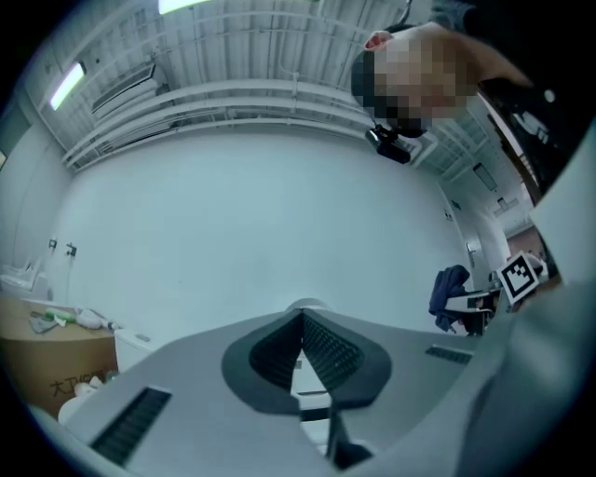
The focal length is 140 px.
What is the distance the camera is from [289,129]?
1233mm

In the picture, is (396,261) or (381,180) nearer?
(396,261)

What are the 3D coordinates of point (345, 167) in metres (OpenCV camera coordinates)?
(0.419, -0.640, 1.123)

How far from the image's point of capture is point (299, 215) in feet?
2.84

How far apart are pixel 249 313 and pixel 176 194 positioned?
957 mm

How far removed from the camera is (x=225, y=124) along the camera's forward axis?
3.343 feet

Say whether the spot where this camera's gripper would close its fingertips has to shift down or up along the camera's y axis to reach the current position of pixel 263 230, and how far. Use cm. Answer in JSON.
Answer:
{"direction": "up", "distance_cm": 10.5}

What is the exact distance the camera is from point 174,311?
550mm

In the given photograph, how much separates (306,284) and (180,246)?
2.510 ft

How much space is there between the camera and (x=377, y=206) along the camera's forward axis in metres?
1.01

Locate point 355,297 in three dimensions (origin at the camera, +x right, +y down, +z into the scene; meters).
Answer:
(0.327, 0.331, 0.728)

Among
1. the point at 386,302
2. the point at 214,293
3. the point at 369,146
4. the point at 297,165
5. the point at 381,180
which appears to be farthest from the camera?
the point at 369,146

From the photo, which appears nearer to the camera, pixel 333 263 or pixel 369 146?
pixel 333 263

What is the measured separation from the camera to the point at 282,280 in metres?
0.71

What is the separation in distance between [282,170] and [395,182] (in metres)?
1.12

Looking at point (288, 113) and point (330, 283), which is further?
point (288, 113)

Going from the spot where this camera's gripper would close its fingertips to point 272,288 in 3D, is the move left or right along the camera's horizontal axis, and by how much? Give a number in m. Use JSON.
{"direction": "left", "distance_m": 0.136}

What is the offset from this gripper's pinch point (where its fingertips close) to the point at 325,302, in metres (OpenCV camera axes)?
(0.138, 0.277, 0.581)

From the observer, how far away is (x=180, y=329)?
0.52 metres

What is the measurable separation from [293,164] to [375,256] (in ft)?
3.01

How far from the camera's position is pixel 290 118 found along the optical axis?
105.0 cm

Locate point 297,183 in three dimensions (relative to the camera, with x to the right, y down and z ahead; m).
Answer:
(-0.001, -0.407, 0.966)

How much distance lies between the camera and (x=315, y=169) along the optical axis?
1.05 m

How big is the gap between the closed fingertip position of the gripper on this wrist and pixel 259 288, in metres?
0.63

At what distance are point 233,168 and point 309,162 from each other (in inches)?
24.07

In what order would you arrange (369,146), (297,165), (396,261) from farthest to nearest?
(369,146) → (297,165) → (396,261)

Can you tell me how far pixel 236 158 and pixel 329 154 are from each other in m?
0.82
